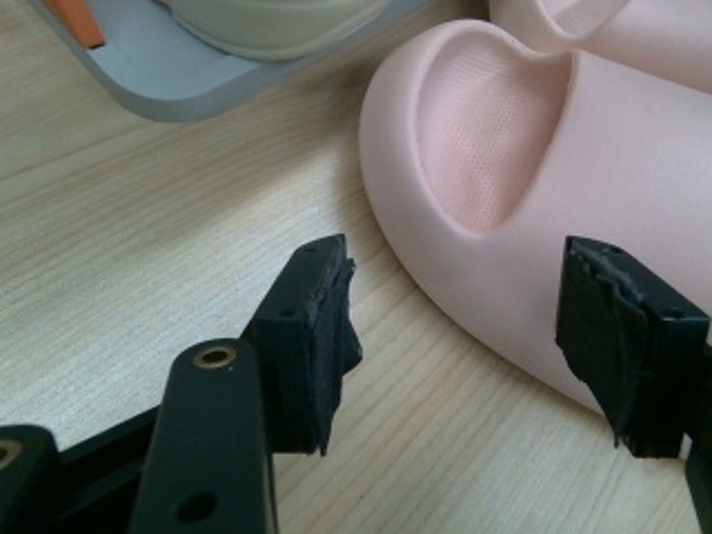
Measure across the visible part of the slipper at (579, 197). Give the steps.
Physical size ≈ 10.6 cm
Opposite edges: (523, 369), (623, 66)
Size in the image = √((623 - 523)² + (369 - 66)²) = 319 px
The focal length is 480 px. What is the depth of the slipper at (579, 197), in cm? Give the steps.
Distance = focal length × physical size / size in the image = 480 × 10.6 / 319 = 15.9 cm
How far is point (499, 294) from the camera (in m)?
0.149
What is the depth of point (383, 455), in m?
0.151
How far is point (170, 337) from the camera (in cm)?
14.4
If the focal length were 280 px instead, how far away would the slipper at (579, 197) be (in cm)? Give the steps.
Distance = focal length × physical size / size in the image = 280 × 10.6 / 319 = 9.3 cm
